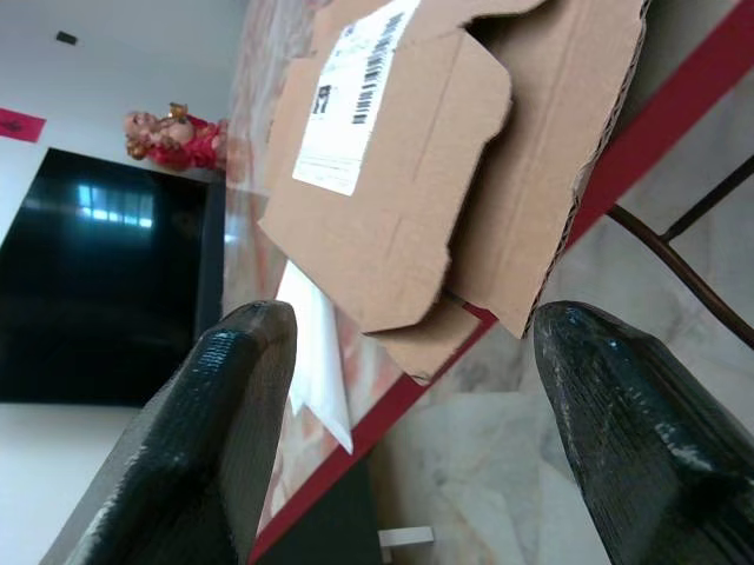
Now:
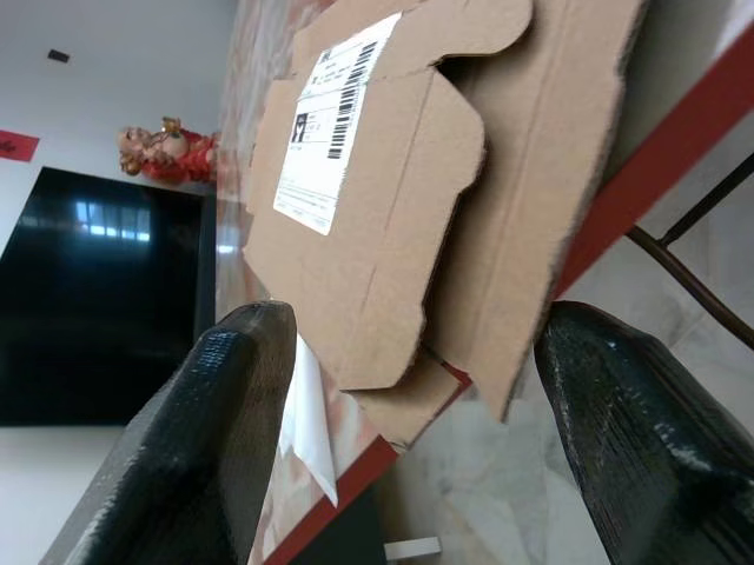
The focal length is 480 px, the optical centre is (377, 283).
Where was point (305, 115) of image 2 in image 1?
[328, 87]
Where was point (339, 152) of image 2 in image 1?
[365, 117]
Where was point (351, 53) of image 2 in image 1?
[377, 25]
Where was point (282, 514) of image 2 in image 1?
[292, 472]
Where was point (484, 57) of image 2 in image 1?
[513, 17]
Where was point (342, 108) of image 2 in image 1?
[367, 76]
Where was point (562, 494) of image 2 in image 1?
[556, 486]
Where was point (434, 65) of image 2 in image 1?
[463, 27]
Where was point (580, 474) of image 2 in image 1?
on the gripper
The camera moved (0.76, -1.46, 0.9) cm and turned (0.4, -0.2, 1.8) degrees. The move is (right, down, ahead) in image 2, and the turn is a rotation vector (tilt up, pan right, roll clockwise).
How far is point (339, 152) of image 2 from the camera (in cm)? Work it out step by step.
In image 1: (365, 117)
Lens distortion: small
Without the rotation = (365, 117) rotated by (-0.4, 0.2, -1.8) degrees = (362, 121)
Disparity in y = 121 - 152 = -31 px
Pixels from centre = 121 - 283 = -162 px
Depth = (focal length × move down - pixels from centre × move ahead) / disparity = (480 × (-1.46) - (-162) × 0.9) / (-31) = (-700.8 - (-145.8)) / (-31) = -555 / (-31) = 17.9 cm
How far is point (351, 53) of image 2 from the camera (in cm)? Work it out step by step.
In image 1: (377, 25)
Lens distortion: small
Without the rotation = (377, 25) rotated by (-0.4, 0.2, -1.8) degrees = (371, 29)
Disparity in y = 29 - 53 = -24 px
Pixels from centre = 29 - 283 = -254 px
Depth = (focal length × move down - pixels from centre × move ahead) / disparity = (480 × (-1.46) - (-254) × 0.9) / (-24) = (-700.8 - (-228.6)) / (-24) = -472.2 / (-24) = 19.7 cm
